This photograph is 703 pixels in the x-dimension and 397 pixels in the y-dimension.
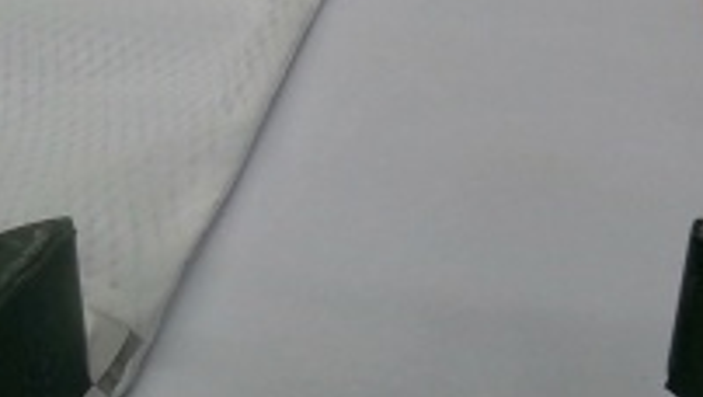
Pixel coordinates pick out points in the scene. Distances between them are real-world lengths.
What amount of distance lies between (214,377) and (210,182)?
73mm

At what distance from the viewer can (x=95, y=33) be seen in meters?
0.312

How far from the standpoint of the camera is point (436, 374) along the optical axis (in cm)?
17.3

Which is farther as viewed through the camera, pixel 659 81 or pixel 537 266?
pixel 659 81

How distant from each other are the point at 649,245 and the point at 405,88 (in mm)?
100

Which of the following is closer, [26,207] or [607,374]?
[607,374]

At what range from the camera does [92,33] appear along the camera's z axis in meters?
0.312

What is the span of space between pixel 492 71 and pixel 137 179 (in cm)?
12.4

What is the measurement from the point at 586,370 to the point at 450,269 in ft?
0.143

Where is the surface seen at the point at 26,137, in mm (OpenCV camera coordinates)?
(-114, -21, 264)

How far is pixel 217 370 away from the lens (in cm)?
18.1

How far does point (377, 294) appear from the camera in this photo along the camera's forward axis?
0.194 meters

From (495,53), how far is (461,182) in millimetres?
69

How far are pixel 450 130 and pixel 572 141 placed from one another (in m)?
0.037

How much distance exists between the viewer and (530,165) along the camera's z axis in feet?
0.735

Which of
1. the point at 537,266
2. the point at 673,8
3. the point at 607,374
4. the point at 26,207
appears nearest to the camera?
the point at 607,374

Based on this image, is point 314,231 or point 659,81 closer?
point 314,231

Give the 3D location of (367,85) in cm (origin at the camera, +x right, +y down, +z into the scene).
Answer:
(0.5, -3.9, 26.5)

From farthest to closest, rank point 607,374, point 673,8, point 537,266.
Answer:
point 673,8
point 537,266
point 607,374

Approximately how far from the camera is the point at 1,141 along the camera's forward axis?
10.35 inches

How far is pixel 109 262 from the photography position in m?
0.212

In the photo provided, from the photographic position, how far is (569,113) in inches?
9.49

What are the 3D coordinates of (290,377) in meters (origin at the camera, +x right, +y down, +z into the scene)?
(-0.014, 0.043, 0.177)
